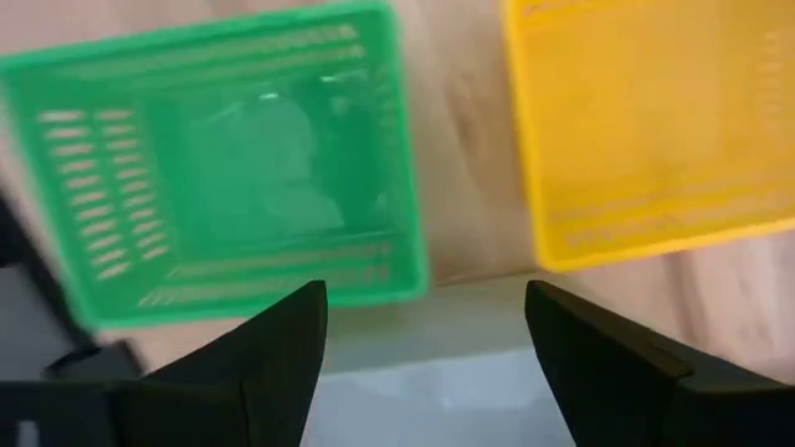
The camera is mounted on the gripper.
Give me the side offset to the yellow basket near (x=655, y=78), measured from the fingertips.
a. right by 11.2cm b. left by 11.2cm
a

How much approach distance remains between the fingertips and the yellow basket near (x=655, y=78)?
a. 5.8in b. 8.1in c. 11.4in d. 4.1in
d

